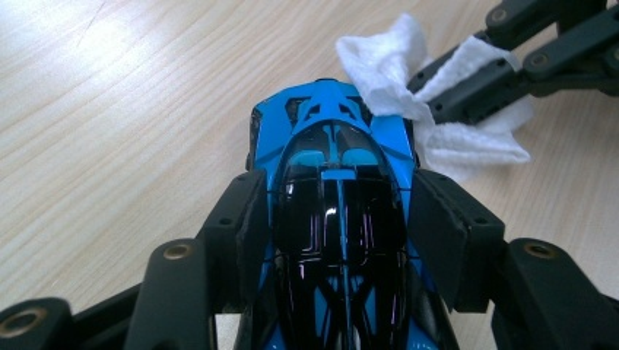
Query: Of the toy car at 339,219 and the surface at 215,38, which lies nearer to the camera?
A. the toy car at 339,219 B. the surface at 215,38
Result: A.
